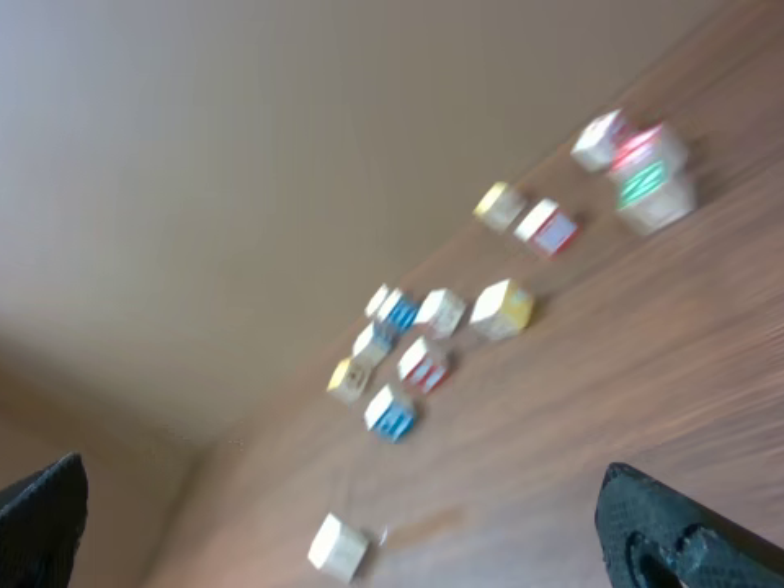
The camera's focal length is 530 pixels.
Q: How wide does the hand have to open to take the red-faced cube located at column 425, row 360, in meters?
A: 0.043 m
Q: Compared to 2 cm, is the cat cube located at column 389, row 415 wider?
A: yes
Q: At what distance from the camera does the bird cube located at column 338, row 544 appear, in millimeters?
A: 405 mm
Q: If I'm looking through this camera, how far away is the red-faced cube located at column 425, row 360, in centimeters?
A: 46.6 cm
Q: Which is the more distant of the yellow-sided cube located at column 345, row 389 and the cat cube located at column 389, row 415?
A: the yellow-sided cube
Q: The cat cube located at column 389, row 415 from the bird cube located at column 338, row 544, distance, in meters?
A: 0.114 m
